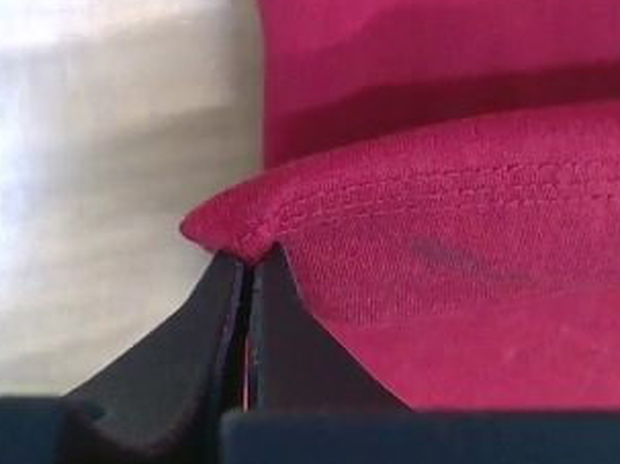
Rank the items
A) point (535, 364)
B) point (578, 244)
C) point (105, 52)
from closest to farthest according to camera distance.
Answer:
point (578, 244) → point (105, 52) → point (535, 364)

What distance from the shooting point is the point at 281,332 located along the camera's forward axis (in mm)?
101

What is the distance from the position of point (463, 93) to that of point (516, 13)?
0.021m

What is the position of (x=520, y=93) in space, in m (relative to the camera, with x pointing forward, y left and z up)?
(0.181, -0.048, 0.032)

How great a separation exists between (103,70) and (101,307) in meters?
0.059

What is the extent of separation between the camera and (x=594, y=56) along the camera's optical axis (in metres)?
0.181

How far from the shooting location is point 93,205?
18.5 centimetres

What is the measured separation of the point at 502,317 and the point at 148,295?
0.276 feet

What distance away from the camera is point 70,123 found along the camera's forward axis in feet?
0.577

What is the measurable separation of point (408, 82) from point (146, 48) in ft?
0.191

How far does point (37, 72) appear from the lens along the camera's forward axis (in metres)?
0.170

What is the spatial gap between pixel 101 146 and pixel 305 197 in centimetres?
6.2

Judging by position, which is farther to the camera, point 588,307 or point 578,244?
point 588,307

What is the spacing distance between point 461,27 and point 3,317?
12.7 cm

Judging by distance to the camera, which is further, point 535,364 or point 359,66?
point 535,364

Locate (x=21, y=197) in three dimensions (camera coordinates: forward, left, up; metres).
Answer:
(0.181, 0.066, 0.008)

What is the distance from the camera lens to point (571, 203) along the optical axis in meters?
0.146

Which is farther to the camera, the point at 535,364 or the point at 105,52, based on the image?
the point at 535,364

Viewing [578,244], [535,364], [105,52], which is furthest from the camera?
[535,364]

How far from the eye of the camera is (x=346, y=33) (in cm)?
16.9

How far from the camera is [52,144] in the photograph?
177 millimetres

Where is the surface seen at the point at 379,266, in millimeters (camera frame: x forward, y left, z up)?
(148, -13, -6)

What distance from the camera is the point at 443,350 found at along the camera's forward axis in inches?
7.30
